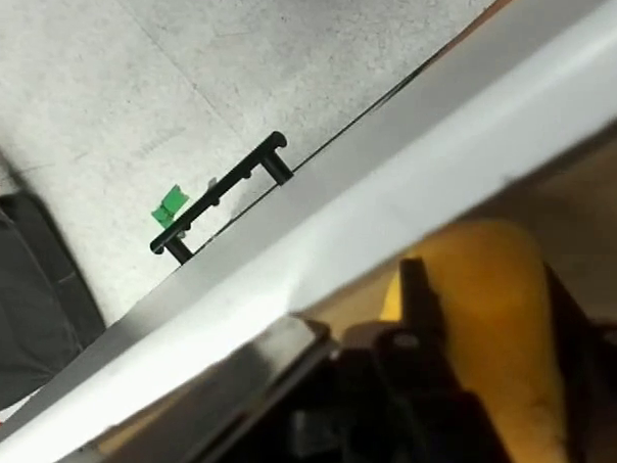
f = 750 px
how far away is the point at <258, 63> from the camera in this shot
31.0 in
If I'm looking through this camera, how far away is the plushy located at <495, 313>?
5.5 in
Quick one: depth of the point at <427, 27>?
27.2 in
From where the camera is, is the point at <613, 414> the more distant one compared to the point at <112, 288>?
no
The point at <615, 392>: less than 10 in from camera?
yes
what is distance of the point at <10, 187> to the camera
42.6 in
Checking: how far is the point at <288, 152> from the plushy located at <495, 313>?
27.5 in
